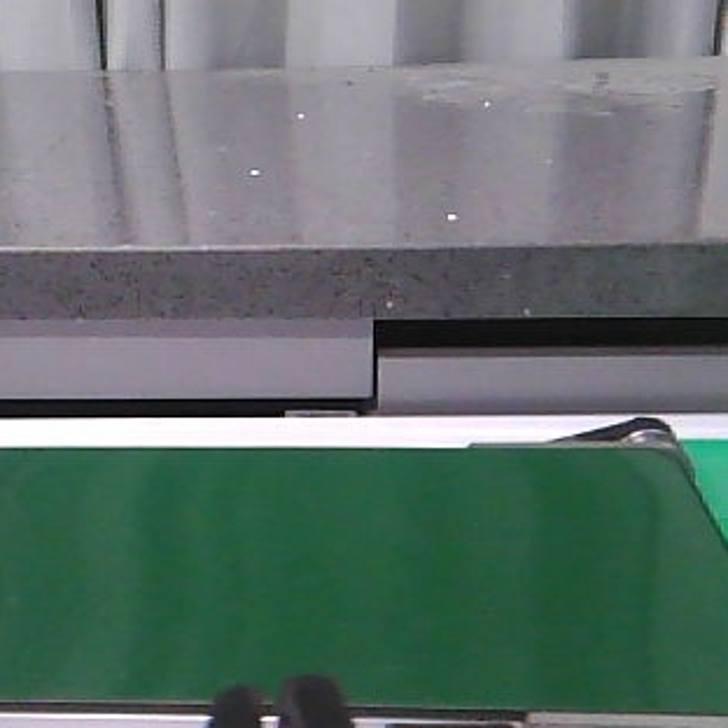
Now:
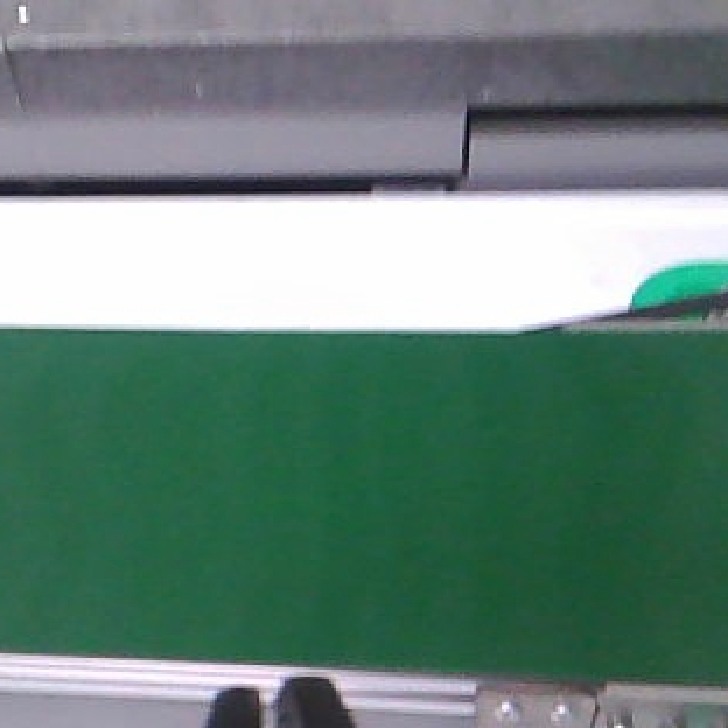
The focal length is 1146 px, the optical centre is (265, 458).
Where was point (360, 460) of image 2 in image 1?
[262, 543]
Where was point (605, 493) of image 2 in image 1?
[518, 564]
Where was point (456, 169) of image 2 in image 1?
[365, 394]
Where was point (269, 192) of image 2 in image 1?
[187, 412]
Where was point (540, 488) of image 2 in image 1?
[450, 561]
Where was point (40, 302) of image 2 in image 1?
out of view
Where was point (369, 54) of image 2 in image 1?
[280, 266]
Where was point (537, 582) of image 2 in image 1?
[450, 633]
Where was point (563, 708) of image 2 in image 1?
out of view
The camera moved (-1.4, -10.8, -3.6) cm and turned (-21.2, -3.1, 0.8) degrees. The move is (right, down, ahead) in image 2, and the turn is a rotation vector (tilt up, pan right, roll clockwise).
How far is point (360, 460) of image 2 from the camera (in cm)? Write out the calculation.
Same point in image 1: (262, 543)
Lens distortion: small
Corrected for the turn = (262, 543) rotated by (21.2, 3.1, -0.8) degrees = (324, 108)
Parallax in y = 108 - 460 = -352 px
Pixels from centre = 108 - 458 = -350 px
Depth = (focal length * move down - pixels from centre * move ahead) / parallax = (1146 * (-10.8) - (-350) * (-3.6)) / (-352) = (-12376.8 - 1260) / (-352) = -13636.8 / (-352) = 38.7 cm
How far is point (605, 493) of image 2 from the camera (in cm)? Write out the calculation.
Same point in image 1: (518, 564)
Lens distortion: small
Corrected for the turn = (518, 564) rotated by (21.2, 3.1, -0.8) degrees = (593, 125)
Parallax in y = 125 - 493 = -368 px
Pixels from centre = 125 - 458 = -333 px
Depth = (focal length * move down - pixels from centre * move ahead) / parallax = (1146 * (-10.8) - (-333) * (-3.6)) / (-368) = (-12376.8 - 1198.8) / (-368) = -13575.6 / (-368) = 36.9 cm
